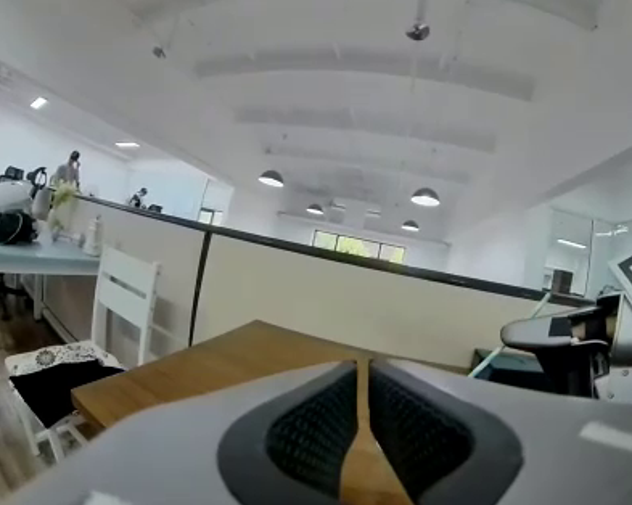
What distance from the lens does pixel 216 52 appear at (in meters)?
3.184

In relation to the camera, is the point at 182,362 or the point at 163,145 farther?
the point at 163,145

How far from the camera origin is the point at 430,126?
369.1cm

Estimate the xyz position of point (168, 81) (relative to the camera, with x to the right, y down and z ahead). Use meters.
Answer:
(-2.678, -2.865, 3.481)

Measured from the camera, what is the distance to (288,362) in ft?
1.895

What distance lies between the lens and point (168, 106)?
3736 millimetres

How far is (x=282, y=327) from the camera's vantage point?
833 mm

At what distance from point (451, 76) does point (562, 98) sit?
1.598 meters

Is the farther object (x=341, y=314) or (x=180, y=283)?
(x=180, y=283)

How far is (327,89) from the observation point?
3590 mm

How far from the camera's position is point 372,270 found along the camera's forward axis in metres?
0.760

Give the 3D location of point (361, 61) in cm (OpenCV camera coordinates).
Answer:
(53.3, -273.6, 288.8)

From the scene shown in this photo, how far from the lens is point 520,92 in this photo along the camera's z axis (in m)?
2.269

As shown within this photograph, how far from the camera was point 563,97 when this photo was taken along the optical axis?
1.791 metres

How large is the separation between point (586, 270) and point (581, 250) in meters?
0.371

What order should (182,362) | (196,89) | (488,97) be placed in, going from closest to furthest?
(182,362) < (488,97) < (196,89)

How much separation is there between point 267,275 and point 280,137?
5254 mm

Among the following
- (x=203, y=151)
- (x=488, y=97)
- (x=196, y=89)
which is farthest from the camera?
(x=203, y=151)

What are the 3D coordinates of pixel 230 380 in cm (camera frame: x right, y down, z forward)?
(-17.5, 25.1, 45.5)

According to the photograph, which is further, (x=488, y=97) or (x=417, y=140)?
(x=417, y=140)

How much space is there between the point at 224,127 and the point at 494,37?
5152 mm

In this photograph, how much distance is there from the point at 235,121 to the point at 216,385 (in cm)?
586.5

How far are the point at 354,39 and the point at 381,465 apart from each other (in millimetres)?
3872
